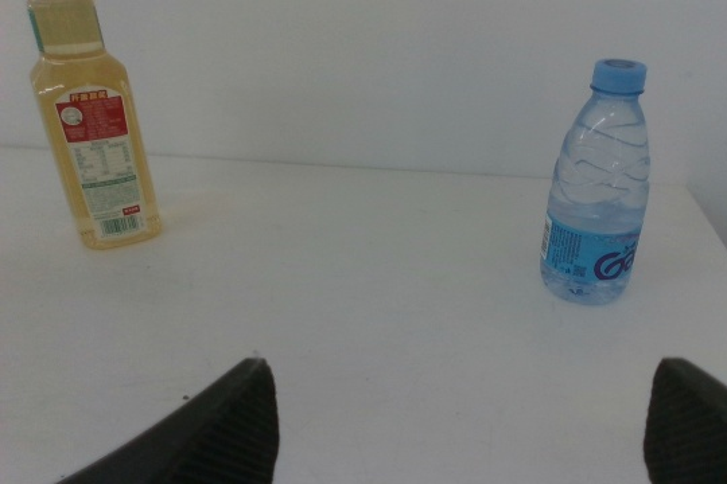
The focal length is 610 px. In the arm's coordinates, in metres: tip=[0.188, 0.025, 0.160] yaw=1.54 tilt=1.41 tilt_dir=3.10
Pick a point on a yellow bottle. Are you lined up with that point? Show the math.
Yellow bottle: pixel (94, 148)
Spot straight below the gripper: below the picture
Error right in the picture: about -0.243 m
Error up in the picture: about 0.325 m
Picture right, in the arm's axes = (cos(yaw), sin(yaw)) = (cos(1.54), sin(1.54)) = (0.031, 1.000)
Picture up, in the arm's axes = (-sin(yaw), cos(yaw)) = (-1.000, 0.031)
Move = error right * picture right + error up * picture up = -0.243 * (0.031, 1.000) + 0.325 * (-1.000, 0.031) = (-0.333, -0.233) m
Target = tip + move = (0.188, 0.025) + (-0.333, -0.233) = (-0.145, -0.208) m
Distance to move = sqrt((-0.333)^2 + (-0.233)^2) = 0.406 m
Lined up (within 0.02 m)? 0.406 >= 0.02, so no
